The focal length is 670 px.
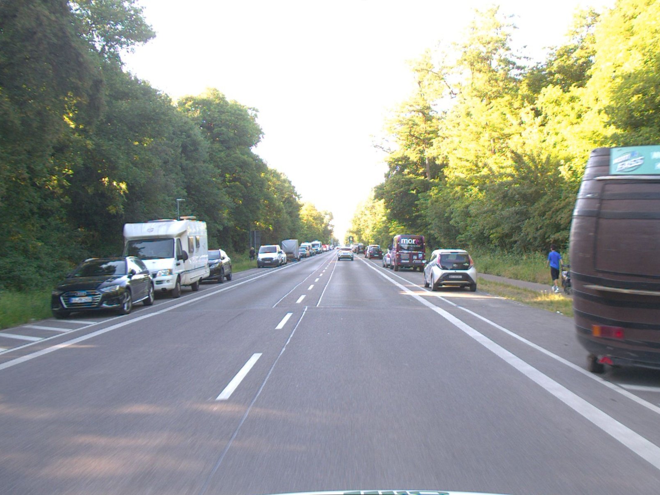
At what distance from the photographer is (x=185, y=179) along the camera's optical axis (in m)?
57.2

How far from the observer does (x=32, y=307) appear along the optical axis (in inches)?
685

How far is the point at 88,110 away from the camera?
20936mm

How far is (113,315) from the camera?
17463mm

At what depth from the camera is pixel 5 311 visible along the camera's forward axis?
15945mm

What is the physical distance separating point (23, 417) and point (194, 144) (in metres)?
57.5

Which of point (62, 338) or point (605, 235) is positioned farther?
point (62, 338)

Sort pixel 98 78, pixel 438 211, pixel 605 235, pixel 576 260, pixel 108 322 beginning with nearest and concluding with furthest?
pixel 605 235
pixel 576 260
pixel 108 322
pixel 98 78
pixel 438 211

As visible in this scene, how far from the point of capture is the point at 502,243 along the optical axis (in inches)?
1736

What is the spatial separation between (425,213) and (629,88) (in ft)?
147

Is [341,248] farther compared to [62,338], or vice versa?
[341,248]

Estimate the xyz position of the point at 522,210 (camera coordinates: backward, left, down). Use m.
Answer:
(-34.89, -10.22, -1.86)

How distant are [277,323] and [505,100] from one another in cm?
4136

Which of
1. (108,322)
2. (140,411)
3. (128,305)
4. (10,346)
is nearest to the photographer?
(140,411)

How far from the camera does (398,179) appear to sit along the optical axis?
78.8 meters

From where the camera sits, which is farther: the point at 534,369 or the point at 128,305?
the point at 128,305

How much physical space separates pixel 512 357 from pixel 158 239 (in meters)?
16.9

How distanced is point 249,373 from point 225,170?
65.8 meters

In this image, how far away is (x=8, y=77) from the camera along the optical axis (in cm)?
1737

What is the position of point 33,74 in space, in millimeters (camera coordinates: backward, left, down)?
(-18187, 7929, -4408)

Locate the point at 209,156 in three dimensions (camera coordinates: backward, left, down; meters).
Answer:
(-71.64, 12.80, -9.23)

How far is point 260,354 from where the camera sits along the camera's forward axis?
31.6 feet

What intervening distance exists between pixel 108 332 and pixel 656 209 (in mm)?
10218
